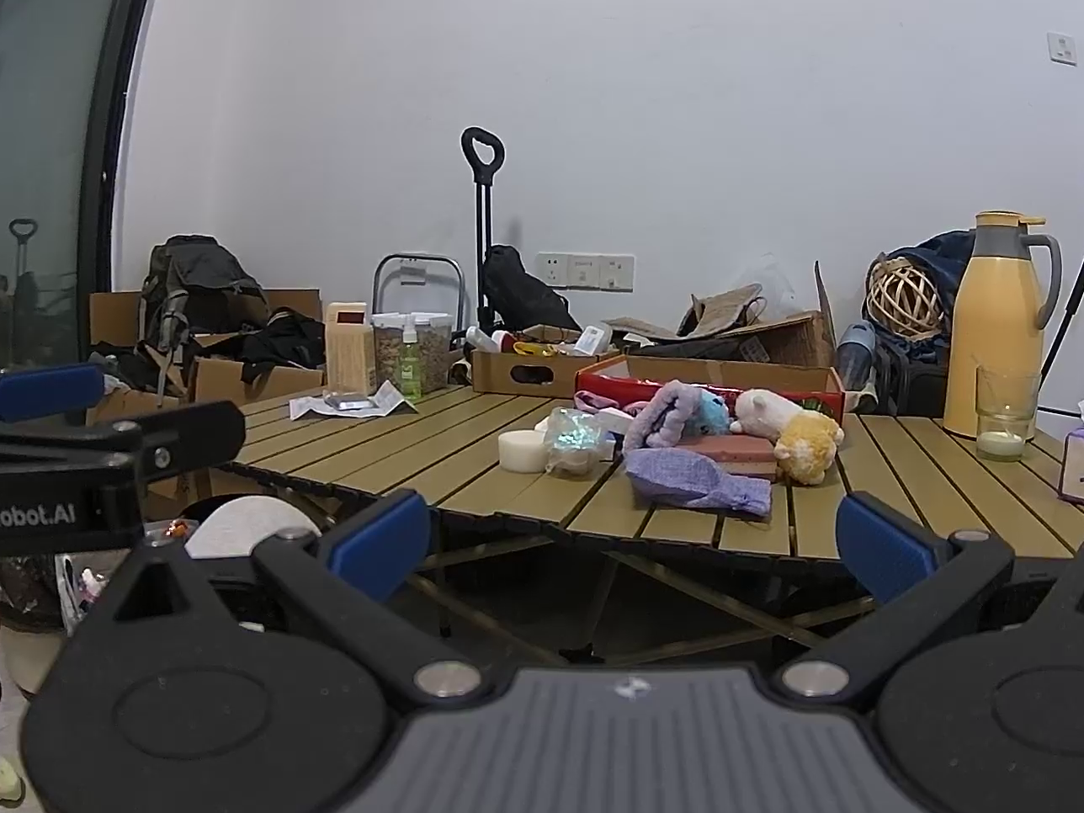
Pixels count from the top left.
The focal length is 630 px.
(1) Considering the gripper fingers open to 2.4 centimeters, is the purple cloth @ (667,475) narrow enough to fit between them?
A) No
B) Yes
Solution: A)
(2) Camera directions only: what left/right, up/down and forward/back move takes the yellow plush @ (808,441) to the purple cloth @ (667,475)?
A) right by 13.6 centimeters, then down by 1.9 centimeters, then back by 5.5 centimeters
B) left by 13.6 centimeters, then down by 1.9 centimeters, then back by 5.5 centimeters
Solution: B)
